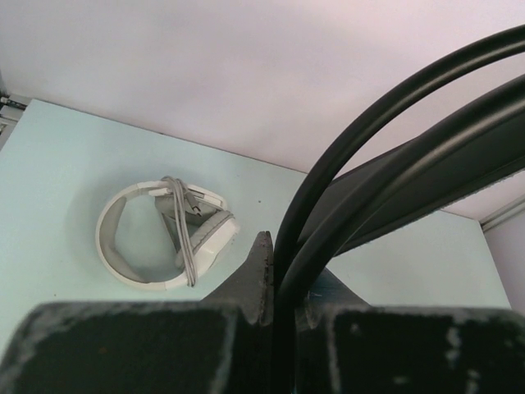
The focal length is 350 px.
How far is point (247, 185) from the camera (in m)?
0.724
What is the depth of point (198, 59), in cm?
58.0
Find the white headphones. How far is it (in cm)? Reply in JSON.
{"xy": [203, 213], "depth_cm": 53.7}
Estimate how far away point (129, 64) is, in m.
0.584
